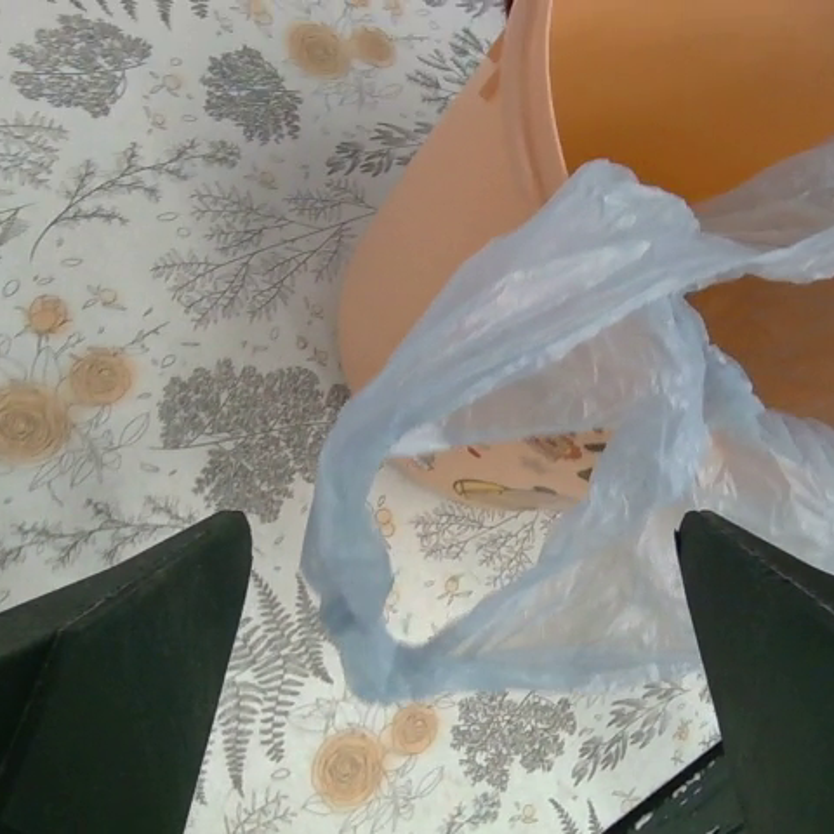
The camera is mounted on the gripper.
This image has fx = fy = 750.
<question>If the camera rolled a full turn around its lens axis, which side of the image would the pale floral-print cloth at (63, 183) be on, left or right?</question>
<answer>left</answer>
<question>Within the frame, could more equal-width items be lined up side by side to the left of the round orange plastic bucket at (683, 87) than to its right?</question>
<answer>yes</answer>
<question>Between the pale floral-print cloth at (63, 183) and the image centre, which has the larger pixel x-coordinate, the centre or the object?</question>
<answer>the centre</answer>
